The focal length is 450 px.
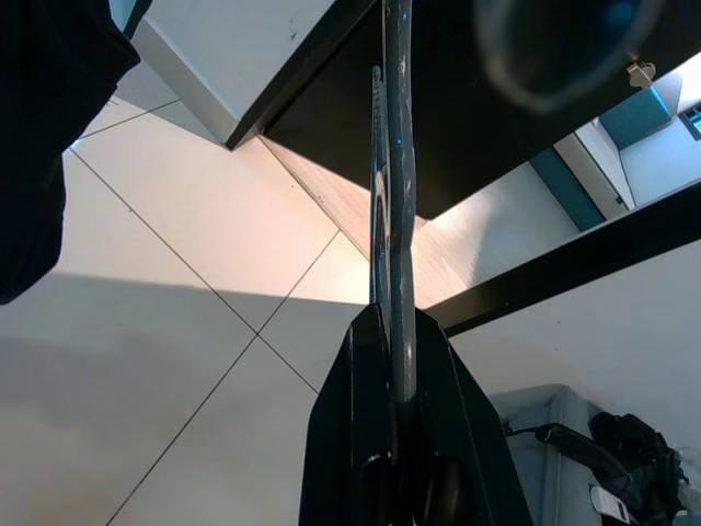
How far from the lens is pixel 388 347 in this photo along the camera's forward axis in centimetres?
8.0

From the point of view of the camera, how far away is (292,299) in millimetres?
1078

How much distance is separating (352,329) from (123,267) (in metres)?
0.89

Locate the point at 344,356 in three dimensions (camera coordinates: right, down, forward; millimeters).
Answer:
(-1, 19, 82)

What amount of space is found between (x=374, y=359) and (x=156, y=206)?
3.214ft

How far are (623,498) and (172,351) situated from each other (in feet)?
3.60

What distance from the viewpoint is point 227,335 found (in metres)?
0.93

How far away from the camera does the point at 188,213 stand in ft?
3.27

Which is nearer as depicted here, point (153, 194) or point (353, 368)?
point (353, 368)

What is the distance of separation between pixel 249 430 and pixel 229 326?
0.22 m

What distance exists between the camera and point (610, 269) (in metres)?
0.94

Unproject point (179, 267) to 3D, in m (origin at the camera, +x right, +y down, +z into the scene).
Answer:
(-0.357, 0.031, 0.927)

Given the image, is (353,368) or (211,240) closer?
(353,368)

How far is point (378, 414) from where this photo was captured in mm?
68

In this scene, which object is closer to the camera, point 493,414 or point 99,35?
point 493,414

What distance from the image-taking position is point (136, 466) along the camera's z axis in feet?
2.46

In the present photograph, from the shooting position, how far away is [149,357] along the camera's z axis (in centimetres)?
82.7

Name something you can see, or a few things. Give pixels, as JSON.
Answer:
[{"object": "hanger", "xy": [393, 164]}]
